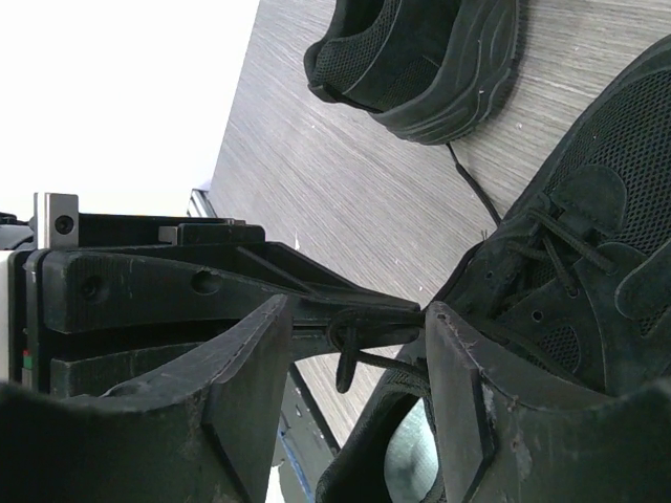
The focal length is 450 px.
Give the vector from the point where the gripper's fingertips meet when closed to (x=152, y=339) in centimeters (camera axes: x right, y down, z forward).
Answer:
(-6.7, 1.2, 0.4)

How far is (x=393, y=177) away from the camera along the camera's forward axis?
0.368 m

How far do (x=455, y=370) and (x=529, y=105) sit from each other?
225mm

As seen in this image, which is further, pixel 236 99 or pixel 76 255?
pixel 236 99

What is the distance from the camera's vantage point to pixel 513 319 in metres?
0.167

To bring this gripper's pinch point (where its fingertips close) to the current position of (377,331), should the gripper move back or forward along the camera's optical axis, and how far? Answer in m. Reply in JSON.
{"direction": "forward", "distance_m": 0.021}

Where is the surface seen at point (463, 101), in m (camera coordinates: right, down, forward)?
(0.077, -0.090, 0.267)

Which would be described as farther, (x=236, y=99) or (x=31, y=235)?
(x=236, y=99)

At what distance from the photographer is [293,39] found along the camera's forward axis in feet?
1.785

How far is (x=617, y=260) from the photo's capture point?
0.152m

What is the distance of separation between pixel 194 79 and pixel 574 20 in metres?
0.610

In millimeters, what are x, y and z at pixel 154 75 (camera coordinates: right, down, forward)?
(-270, -264, 698)

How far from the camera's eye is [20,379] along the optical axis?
0.143 meters

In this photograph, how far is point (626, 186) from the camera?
152mm

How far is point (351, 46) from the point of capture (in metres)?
0.244

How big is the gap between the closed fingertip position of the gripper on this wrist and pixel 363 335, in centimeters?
2.4

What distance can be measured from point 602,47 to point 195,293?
236 millimetres

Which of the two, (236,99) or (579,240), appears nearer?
(579,240)

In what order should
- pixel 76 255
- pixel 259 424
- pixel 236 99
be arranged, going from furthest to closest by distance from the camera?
pixel 236 99 > pixel 76 255 > pixel 259 424

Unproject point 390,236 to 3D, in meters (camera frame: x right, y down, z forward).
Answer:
(0.045, -0.012, 0.366)

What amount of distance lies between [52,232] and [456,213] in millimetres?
238

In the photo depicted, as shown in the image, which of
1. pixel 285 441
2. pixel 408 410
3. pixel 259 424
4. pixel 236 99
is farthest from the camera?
pixel 236 99

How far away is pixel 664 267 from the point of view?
0.483 feet

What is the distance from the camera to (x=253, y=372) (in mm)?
96

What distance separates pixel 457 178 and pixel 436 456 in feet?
0.584

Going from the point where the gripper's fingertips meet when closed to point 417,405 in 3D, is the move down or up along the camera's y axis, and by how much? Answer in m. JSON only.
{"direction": "down", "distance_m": 0.064}

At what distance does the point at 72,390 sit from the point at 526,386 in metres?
0.123
